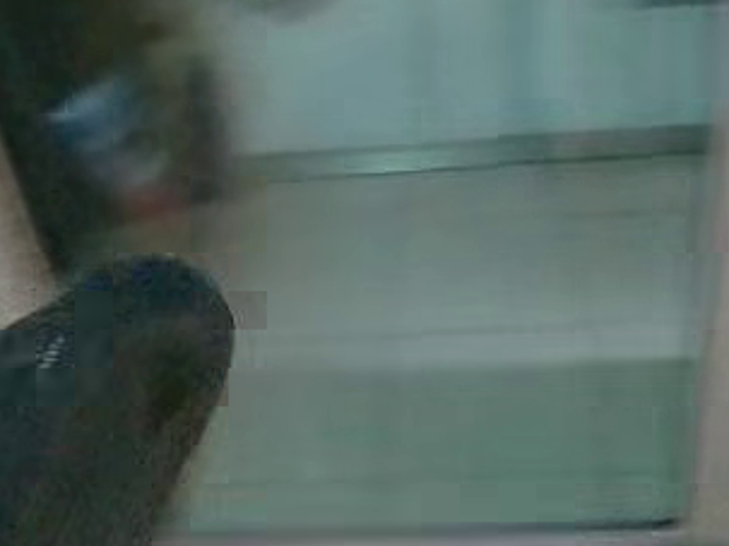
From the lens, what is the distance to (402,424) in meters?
0.937

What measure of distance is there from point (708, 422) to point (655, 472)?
8.8cm

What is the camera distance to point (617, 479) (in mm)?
895

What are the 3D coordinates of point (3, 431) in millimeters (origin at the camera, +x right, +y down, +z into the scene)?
(-24, 11, 68)

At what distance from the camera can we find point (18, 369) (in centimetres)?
7.4

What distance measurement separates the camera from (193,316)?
0.299ft

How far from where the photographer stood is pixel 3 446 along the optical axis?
6.7 centimetres

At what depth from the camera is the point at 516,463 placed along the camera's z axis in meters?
0.908

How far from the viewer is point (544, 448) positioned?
0.906 metres

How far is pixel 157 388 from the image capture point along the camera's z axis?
8.4 centimetres

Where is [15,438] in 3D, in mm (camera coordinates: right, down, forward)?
(-23, 11, 68)

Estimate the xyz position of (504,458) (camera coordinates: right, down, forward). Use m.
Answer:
(0.130, 0.172, 0.911)

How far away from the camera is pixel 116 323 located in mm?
80
